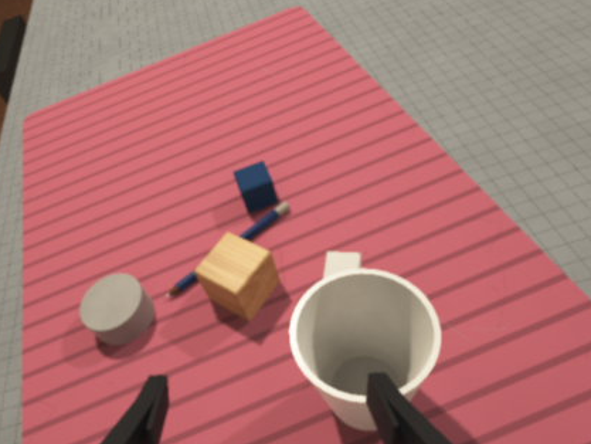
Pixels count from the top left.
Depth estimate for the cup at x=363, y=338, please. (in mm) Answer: 304 mm
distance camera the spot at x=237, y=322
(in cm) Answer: 35.7 cm
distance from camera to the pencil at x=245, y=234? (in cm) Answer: 40.4 cm
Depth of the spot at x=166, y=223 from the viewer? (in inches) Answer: 17.4 in
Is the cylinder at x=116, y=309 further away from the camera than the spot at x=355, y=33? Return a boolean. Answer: false
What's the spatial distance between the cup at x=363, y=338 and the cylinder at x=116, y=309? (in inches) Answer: 7.8 in
